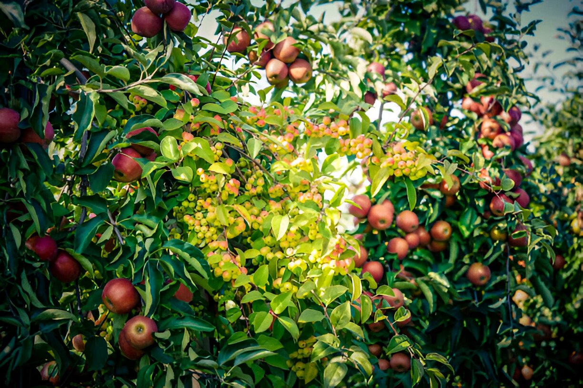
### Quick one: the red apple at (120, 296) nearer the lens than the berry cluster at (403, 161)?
yep

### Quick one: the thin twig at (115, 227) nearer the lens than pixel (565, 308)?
yep

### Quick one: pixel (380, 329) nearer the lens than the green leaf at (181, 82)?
nope

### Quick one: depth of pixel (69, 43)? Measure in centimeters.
About 144 centimeters.

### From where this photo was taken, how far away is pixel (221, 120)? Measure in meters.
1.47 meters from the camera.

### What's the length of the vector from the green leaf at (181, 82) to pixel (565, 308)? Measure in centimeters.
It's about 151 centimeters.

